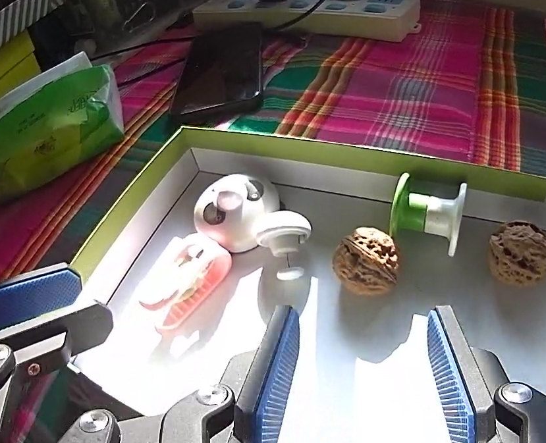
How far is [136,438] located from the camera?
7.4 cm

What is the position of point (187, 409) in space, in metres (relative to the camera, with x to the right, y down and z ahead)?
(-0.020, 0.039, 0.078)

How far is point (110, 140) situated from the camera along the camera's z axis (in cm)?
30.0

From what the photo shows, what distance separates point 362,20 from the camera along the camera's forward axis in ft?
1.10

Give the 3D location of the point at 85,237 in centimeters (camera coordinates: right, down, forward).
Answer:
(-12.4, 1.0, 24.6)

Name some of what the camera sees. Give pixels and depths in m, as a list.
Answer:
- tray (157, 167): 0.221 m

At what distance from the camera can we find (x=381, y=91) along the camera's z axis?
0.909 feet

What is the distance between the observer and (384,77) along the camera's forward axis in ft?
0.94

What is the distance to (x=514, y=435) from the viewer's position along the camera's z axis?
2.41 inches

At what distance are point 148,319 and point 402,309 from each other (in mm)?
121

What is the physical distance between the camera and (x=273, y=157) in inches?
8.62

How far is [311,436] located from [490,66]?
0.31 metres

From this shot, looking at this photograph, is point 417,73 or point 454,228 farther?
point 417,73

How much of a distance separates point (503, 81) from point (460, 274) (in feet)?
0.63

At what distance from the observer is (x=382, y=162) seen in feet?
0.62

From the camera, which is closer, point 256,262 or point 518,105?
point 256,262

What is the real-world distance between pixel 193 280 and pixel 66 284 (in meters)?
0.06

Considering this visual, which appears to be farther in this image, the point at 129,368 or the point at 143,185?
the point at 143,185
